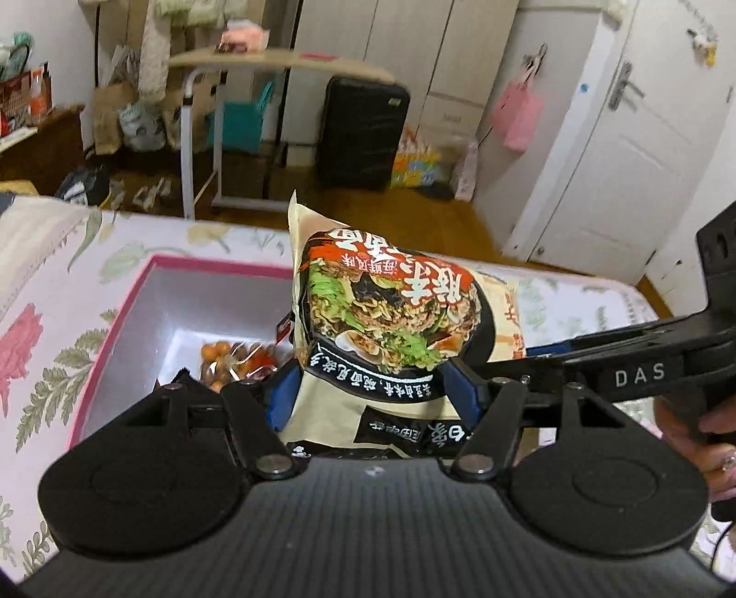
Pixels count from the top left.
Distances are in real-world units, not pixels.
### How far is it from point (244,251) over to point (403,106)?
That's roughly 1165 millimeters.

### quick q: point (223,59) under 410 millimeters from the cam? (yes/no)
no

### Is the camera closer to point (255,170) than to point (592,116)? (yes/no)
no

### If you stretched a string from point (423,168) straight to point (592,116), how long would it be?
Somewhere around 910 millimeters.

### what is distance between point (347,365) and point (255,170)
~1502 millimeters

